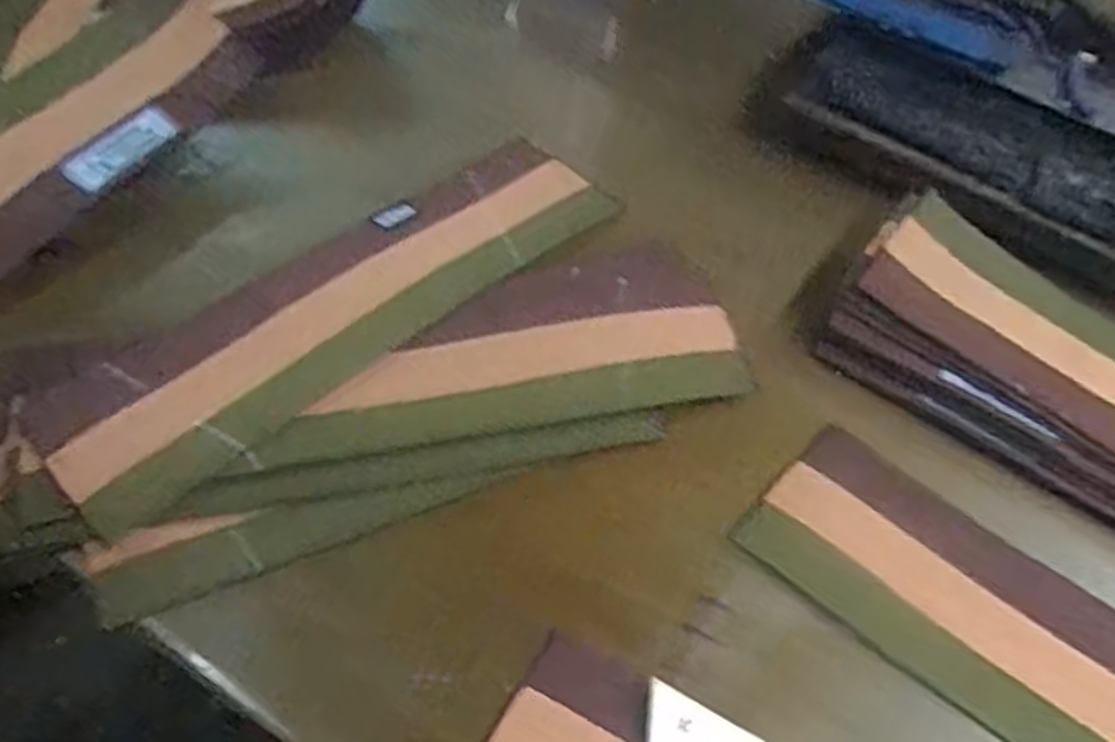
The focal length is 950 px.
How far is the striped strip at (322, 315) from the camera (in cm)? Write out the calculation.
Endpoints: (55, 486), (551, 160)
Physical size ≈ 27.2 cm
Apparent size = sqrt((551 - 55)^2 + (486 - 160)^2) = 594 px
Distance = focal length * physical size / apparent size = 950 * 27.2 / 594 = 43.5 cm
